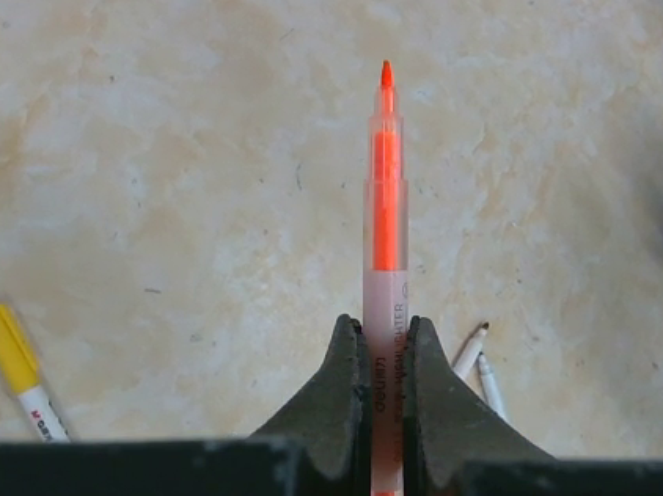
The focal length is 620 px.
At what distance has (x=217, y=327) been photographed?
321mm

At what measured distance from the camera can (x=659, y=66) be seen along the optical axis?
0.51m

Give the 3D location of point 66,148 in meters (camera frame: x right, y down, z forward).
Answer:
(-0.127, -0.048, 0.309)

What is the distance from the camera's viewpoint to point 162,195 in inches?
12.72

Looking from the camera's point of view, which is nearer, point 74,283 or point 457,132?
point 74,283

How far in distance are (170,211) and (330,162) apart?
0.10 meters

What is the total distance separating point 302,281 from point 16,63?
176 mm

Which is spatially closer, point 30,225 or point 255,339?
point 30,225

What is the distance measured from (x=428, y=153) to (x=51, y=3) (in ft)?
0.73

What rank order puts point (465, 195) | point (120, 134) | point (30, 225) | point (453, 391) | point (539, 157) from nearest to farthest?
point (453, 391) < point (30, 225) < point (120, 134) < point (465, 195) < point (539, 157)

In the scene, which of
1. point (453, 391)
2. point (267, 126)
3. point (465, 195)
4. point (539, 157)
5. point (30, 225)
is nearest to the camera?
point (453, 391)

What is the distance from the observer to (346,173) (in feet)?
1.21

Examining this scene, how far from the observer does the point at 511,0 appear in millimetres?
450

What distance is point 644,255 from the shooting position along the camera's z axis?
0.46 m

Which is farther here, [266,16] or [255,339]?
[266,16]

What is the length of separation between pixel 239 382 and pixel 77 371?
0.249 feet

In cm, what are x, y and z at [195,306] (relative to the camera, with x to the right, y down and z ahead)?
(-6.8, 3.0, 31.9)

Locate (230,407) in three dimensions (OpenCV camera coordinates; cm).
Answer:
(-5.1, 8.1, 31.7)

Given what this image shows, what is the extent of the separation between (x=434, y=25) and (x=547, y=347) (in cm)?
23.3

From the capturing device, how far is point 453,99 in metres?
0.41

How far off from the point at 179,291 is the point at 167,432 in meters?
0.07

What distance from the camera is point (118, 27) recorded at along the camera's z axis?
330mm

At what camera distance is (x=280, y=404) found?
327mm
